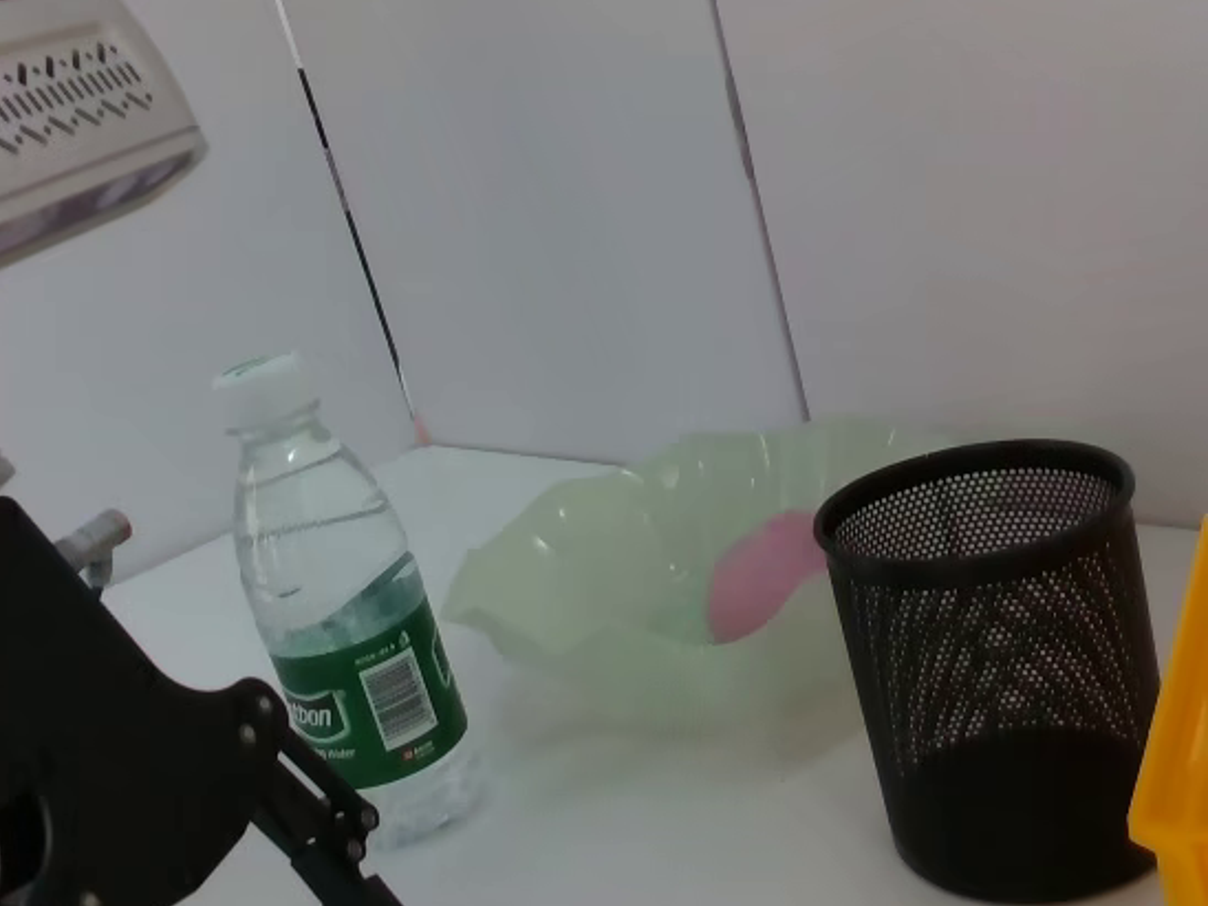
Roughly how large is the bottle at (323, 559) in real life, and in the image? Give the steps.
Real size ≈ 17.6 cm
Edges: (253, 362), (423, 835)
Size in the image = sqrt((423 - 253)^2 + (835 - 362)^2) = 503 px
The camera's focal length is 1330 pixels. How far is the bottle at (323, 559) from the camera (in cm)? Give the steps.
Depth = focal length * real size / size in the image = 1330 * 17.6 / 503 = 46.5 cm
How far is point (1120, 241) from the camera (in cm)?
50.5
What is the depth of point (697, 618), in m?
0.56
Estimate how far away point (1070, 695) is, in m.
0.34
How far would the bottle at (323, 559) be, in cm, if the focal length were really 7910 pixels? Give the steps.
Depth = focal length * real size / size in the image = 7910 * 17.6 / 503 = 276.8 cm
